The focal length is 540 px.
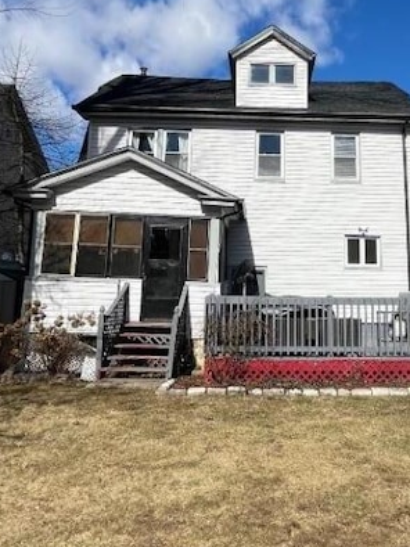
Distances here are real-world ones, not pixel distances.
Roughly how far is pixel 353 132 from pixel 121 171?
714 centimetres

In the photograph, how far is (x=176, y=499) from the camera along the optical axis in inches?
187

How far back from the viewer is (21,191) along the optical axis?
41.9 feet

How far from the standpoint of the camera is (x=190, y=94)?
1707 cm

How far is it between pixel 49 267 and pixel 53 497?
861 centimetres

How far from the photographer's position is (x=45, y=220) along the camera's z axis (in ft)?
42.8

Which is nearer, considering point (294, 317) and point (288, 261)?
point (294, 317)

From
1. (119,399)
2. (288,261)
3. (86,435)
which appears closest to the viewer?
(86,435)

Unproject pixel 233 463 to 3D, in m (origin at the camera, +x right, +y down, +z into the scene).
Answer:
(0.32, 1.82, 5.56)

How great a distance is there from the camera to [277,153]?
1579 cm

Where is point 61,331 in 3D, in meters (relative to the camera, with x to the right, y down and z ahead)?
(-2.84, 1.10, 11.81)

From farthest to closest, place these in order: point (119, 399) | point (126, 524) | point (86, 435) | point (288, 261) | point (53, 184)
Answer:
point (288, 261) > point (53, 184) > point (119, 399) > point (86, 435) > point (126, 524)

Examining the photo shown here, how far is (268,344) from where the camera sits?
32.4 ft

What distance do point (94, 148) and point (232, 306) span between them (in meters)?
8.62

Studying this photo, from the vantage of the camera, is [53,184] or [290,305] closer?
[290,305]

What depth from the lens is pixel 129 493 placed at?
494 cm

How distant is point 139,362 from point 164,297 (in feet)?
6.29

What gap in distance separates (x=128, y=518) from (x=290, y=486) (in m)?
1.36

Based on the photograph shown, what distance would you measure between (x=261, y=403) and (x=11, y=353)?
576cm

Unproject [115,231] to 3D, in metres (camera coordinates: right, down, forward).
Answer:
(-2.00, -1.05, 13.01)

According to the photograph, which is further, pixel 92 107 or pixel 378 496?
pixel 92 107

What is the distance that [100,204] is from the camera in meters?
13.0

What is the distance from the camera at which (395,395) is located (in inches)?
346
